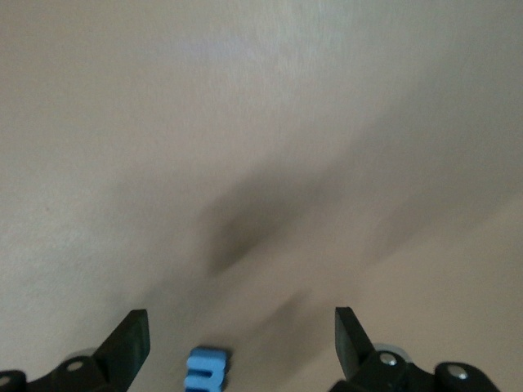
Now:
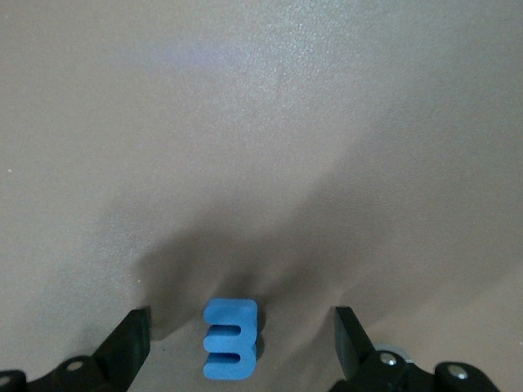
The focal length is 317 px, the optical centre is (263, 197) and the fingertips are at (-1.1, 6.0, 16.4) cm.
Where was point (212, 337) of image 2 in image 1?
[190, 377]
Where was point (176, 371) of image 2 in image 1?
out of view
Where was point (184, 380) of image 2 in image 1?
out of view
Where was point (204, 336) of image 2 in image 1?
[185, 376]
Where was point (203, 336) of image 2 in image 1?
[185, 375]
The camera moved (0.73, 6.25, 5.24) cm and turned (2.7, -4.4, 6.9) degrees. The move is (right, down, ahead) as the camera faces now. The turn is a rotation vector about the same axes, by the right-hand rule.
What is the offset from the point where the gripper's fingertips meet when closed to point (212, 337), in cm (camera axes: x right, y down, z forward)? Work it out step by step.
Same point in image 1: (190, 377)
Lens distortion: small
Corrected for the turn = (190, 377) rotated by (-2.7, 4.4, -6.9) degrees = (237, 401)
Disparity in y = 401 - 337 = 64 px
Pixels from centre = 401 - 197 = 204 px
Depth = (focal length × move down - pixels from centre × move ahead) / disparity = (317 × 6.25 - 204 × 5.24) / 64 = (1981.25 - 1068.96) / 64 = 912.29 / 64 = 14.3 cm
Right of the camera = (x - centre x) × depth / focal length = (212 - 263) × 14.3 / 317 = -2.3 cm
Down from the camera = (y - centre y) × depth / focal length = (337 - 197) × 14.3 / 317 = 6.3 cm
From the fingertips = (right, down, depth) - fingertips = (-2.3, 6.3, 14.3) - (-1.1, 6.0, 16.4) = (-1.2, 0.3, -2.1) cm
If I closed now, would that point be between the fingertips? yes
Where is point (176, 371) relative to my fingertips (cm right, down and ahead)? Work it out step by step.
Same point in image 1: out of view, so can't triangulate
Depth by eye ≈ 15.2 cm
Right of the camera ≈ -4.2 cm
Down from the camera ≈ 8.5 cm
From the fingertips = (right, down, depth) - fingertips = (-4.2, 8.5, 15.2) - (-1.1, 6.0, 16.4) = (-3.1, 2.5, -1.2) cm
If I closed now, would that point be between the fingertips? no
